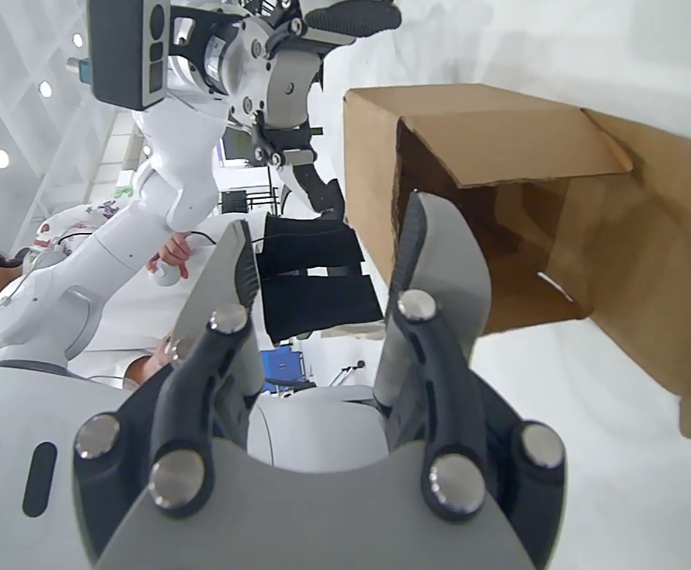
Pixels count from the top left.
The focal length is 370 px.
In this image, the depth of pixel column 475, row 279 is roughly 0.089 meters.
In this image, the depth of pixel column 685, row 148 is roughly 0.106 meters.
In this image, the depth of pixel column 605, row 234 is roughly 0.143 meters.
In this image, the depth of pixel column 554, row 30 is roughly 0.143 meters.
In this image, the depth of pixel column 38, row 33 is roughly 4.485 meters.
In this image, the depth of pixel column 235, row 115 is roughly 0.253 meters.
